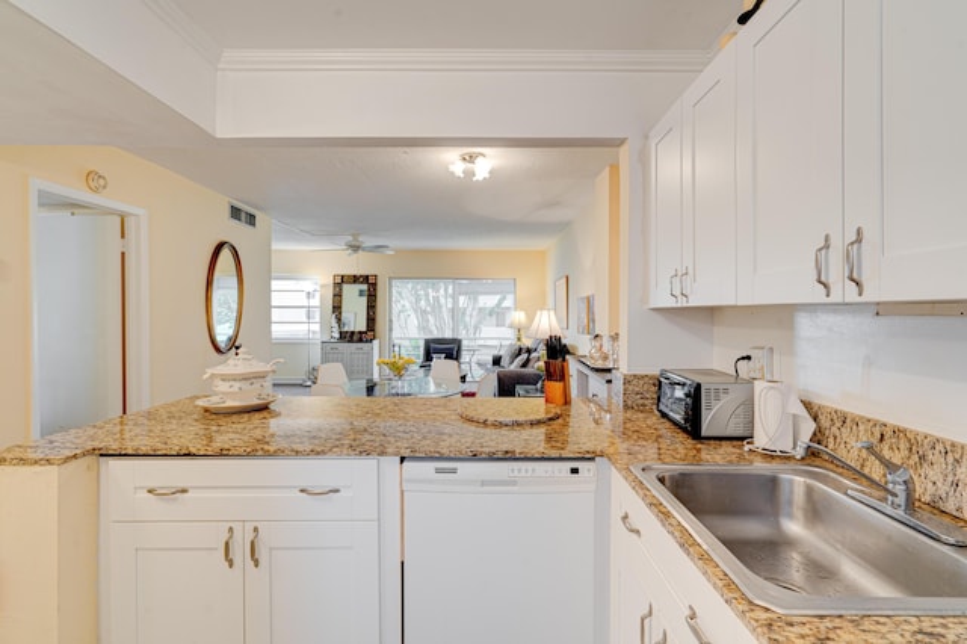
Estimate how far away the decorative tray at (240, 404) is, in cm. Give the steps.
Edge pixels: (195, 404), (274, 402)
Actual span ≈ 34.4 cm
Span in pixels = √((274 - 195)² + (404 - 402)²) = 79 px
Focal length ≈ 450 px
Depth = focal length × actual span / span in pixels = 450 × 34.4 / 79 = 195.9 cm
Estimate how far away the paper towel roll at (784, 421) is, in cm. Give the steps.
Edge pixels: (783, 382), (783, 453)
Actual span ≈ 21.9 cm
Span in pixels = 453 - 382 = 71 px
Depth = focal length × actual span / span in pixels = 450 × 21.9 / 71 = 138.8 cm
